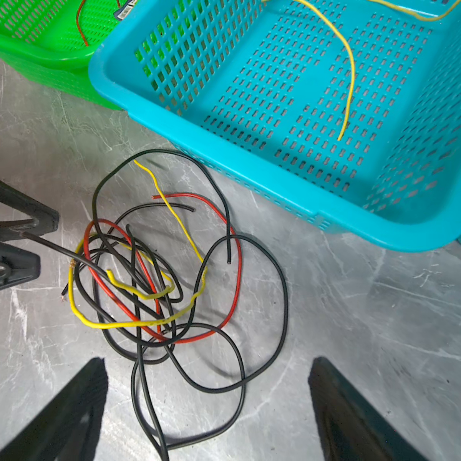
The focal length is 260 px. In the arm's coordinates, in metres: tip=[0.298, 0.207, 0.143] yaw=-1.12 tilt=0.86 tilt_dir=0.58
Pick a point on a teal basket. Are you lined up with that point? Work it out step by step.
Teal basket: pixel (232, 74)
Going straight down, the gripper lands at: (236, 353)
Offset right in the picture ≈ 0.002 m
Offset up in the picture ≈ 0.287 m
Picture right, in the arm's axes = (cos(yaw), sin(yaw)) = (cos(-1.12), sin(-1.12)) = (0.436, -0.900)
Picture up, in the arm's axes = (-sin(yaw), cos(yaw)) = (0.900, 0.436)
Move = offset right × picture right + offset up × picture up = 0.002 × (0.436, -0.900) + 0.287 × (0.900, 0.436) = (0.259, 0.123) m
Target = tip + move = (0.298, 0.207) + (0.259, 0.123) = (0.557, 0.330) m
Distance to move = √(0.259² + 0.123²) = 0.287 m
Lined up (within 0.02 m)? 0.287 ≥ 0.02, so no
